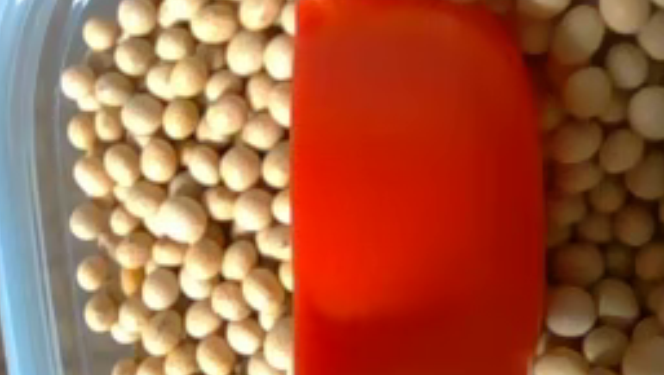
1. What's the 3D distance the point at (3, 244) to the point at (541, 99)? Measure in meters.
0.091
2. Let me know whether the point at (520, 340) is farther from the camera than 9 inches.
nope
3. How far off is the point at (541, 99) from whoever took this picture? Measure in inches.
4.3
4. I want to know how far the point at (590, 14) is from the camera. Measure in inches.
4.2
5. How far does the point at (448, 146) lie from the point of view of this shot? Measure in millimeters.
97
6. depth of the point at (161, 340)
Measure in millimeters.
141
